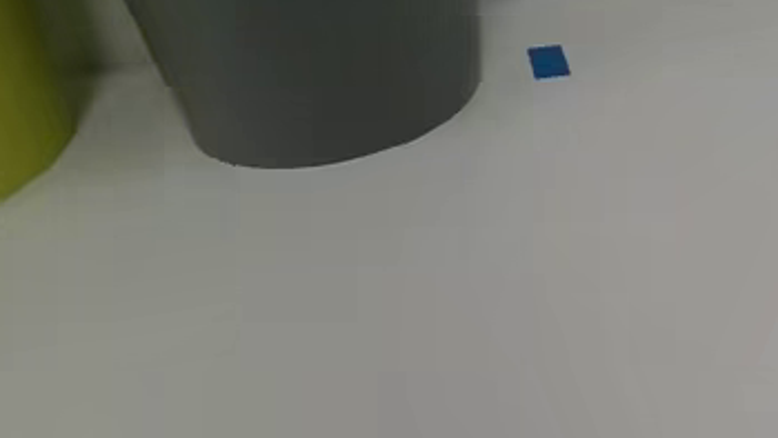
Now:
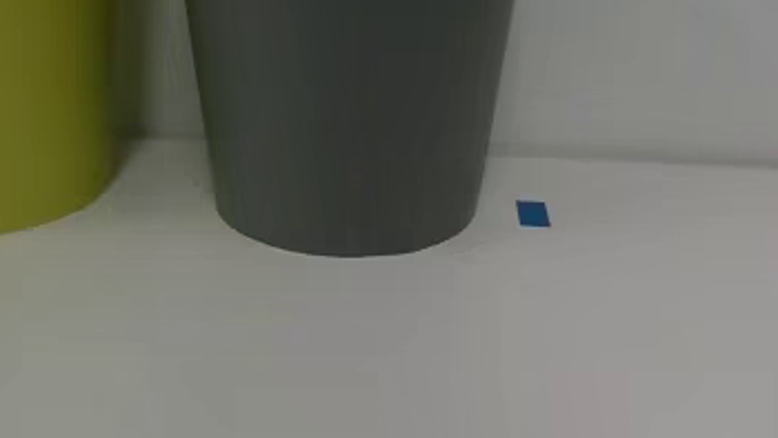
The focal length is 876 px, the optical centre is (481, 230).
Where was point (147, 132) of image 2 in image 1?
[105, 63]
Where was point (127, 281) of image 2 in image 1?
[101, 245]
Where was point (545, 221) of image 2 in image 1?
[564, 68]
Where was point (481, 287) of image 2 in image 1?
[500, 166]
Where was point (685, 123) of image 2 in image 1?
out of view
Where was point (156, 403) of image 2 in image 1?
[145, 389]
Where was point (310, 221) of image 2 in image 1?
[289, 131]
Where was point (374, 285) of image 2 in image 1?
[377, 190]
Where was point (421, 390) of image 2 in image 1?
[446, 309]
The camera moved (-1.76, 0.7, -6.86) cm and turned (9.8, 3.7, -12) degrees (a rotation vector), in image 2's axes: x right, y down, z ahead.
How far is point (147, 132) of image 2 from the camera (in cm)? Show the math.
Same point in image 1: (105, 63)
Lens distortion: small
Without the rotation = (105, 63) rotated by (-9.8, -3.7, 12) degrees = (75, 131)
Disparity in x = 75 - 147 = -72 px
Pixels from centre = 75 - 481 = -406 px
Depth = (focal length × move right - pixels from centre × move ahead) / disparity = (876 × (-1.76) - (-406) × (-6.86)) / (-72) = (-1541.76 - 2785.16) / (-72) = -4326.92 / (-72) = 60.1 cm
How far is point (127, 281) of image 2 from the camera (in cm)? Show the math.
Same point in image 1: (101, 245)
Lens distortion: small
Without the rotation = (101, 245) rotated by (-9.8, -3.7, 12) degrees = (17, 309)
Disparity in x = 17 - 127 = -110 px
Pixels from centre = 17 - 481 = -464 px
Depth = (focal length × move right - pixels from centre × move ahead) / disparity = (876 × (-1.76) - (-464) × (-6.86)) / (-110) = (-1541.76 - 3183.04) / (-110) = -4724.8 / (-110) = 43.0 cm
